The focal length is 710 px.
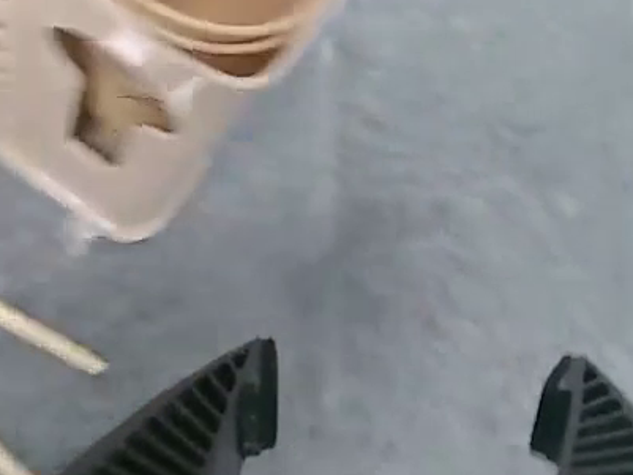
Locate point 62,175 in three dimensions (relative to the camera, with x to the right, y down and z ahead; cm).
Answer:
(-11.0, -2.7, 31.1)

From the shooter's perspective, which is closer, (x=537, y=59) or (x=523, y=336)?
(x=523, y=336)

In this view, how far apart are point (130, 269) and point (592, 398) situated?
0.851ft

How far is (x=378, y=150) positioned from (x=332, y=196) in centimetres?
4.5

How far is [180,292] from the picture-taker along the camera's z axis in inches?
13.42

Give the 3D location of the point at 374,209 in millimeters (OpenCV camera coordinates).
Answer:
(33, -16, 402)

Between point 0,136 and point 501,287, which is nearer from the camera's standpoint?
point 0,136

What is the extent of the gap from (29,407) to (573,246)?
1.094 ft

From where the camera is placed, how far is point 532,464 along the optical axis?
0.40 meters

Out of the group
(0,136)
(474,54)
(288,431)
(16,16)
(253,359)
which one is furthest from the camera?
(474,54)

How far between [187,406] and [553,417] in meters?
0.06

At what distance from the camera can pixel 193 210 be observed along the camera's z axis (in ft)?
1.17

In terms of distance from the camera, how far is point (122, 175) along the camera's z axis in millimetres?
283

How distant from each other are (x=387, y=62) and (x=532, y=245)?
146 millimetres

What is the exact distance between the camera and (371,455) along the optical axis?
35.7 centimetres

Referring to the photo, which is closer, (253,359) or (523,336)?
(253,359)

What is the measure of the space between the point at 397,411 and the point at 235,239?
0.12 m

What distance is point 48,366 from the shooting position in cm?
30.7

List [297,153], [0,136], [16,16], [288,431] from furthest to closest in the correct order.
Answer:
1. [297,153]
2. [288,431]
3. [0,136]
4. [16,16]

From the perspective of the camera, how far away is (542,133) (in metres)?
0.48

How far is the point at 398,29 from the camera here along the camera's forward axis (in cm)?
44.9

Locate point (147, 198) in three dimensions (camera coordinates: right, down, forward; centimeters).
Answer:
(-6.9, -1.6, 29.3)

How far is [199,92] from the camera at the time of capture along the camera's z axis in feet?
0.67
